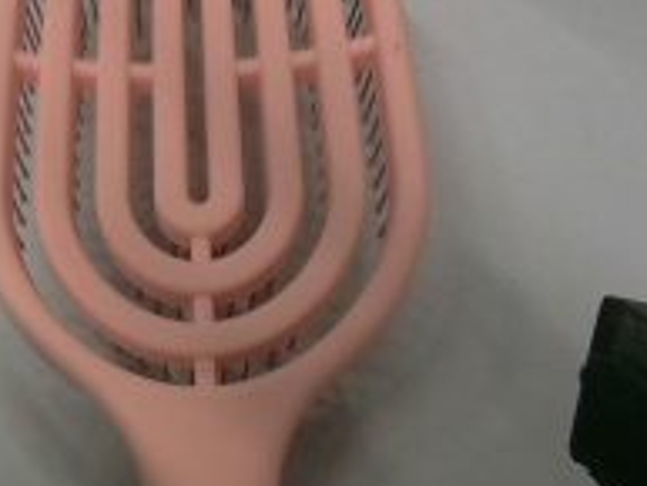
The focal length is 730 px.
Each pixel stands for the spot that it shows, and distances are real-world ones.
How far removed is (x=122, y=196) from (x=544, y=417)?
0.085 meters

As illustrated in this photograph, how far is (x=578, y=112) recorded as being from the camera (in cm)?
17.0

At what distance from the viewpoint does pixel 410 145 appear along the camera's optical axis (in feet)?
0.390

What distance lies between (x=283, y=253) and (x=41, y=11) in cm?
6.5

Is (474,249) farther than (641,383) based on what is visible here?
Yes

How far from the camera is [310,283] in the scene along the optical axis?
0.372ft

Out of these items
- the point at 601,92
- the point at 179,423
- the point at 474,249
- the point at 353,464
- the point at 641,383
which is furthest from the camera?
the point at 601,92

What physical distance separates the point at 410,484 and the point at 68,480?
0.200 feet

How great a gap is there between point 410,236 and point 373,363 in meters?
0.035

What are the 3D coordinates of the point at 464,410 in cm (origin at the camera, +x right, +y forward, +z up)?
(2.5, 13.8, -3.1)

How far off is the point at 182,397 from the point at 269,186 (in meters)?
0.037

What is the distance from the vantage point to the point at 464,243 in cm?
15.4

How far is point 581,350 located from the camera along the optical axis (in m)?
0.146

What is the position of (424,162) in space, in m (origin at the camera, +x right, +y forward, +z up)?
(0.015, 0.118, 0.012)

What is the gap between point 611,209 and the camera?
0.525 feet

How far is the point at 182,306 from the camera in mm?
116

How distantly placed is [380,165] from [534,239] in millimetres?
47

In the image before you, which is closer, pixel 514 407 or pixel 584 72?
pixel 514 407

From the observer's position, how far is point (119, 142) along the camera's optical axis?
11.8 centimetres

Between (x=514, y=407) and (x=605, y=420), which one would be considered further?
(x=514, y=407)

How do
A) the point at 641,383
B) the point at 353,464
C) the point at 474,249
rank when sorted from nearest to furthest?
the point at 641,383 → the point at 353,464 → the point at 474,249

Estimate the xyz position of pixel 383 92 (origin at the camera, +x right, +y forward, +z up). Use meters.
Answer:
(0.009, 0.123, 0.024)

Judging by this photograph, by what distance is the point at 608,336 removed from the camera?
0.296 ft
